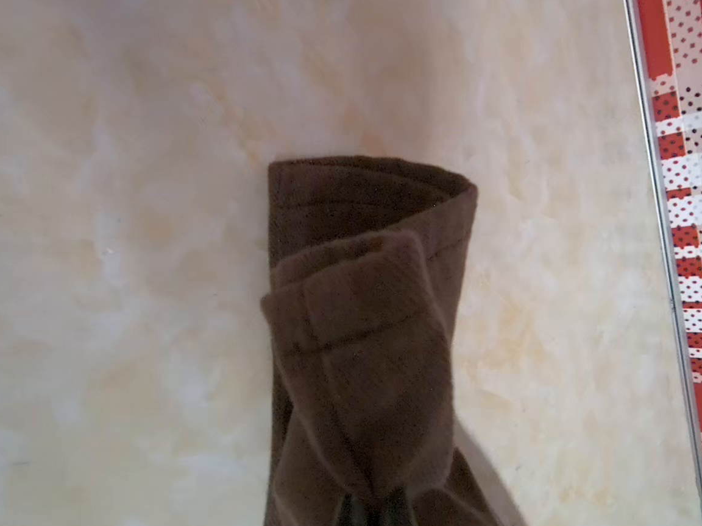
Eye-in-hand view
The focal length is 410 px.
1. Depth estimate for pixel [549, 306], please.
about 9.6 in
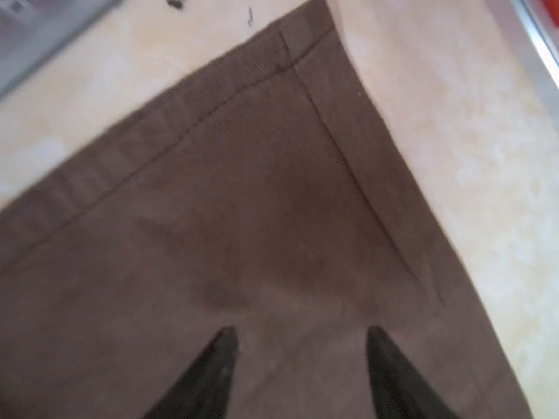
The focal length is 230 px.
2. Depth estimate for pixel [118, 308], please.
about 4.4 in
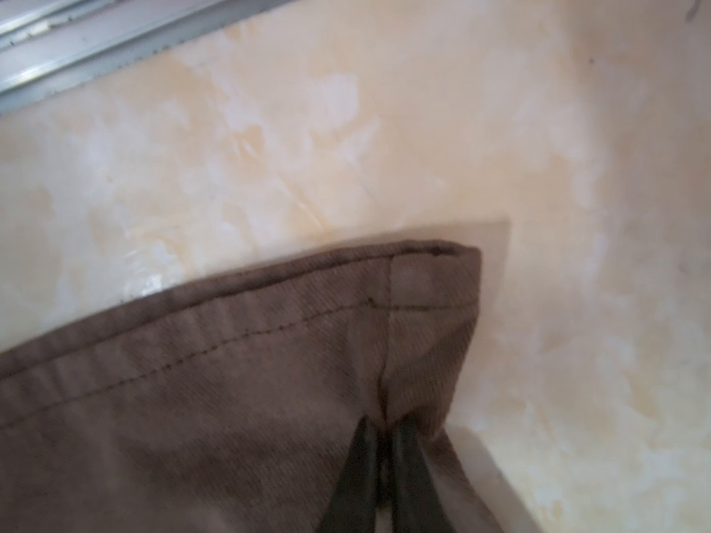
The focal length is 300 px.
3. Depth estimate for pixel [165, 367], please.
about 3.8 in
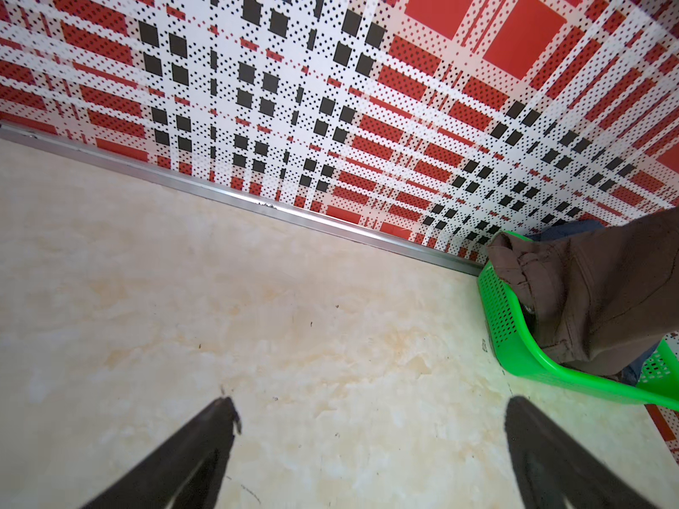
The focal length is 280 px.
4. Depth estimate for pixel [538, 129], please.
about 16.3 in
